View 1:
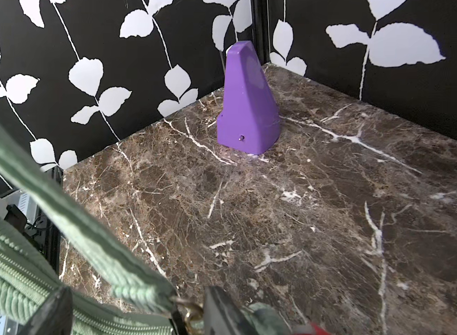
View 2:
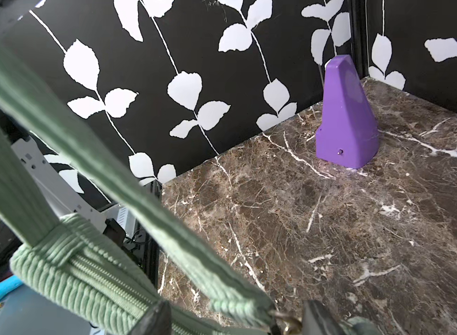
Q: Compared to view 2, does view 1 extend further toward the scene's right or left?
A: right
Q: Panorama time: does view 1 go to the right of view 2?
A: yes
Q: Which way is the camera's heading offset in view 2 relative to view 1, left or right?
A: left
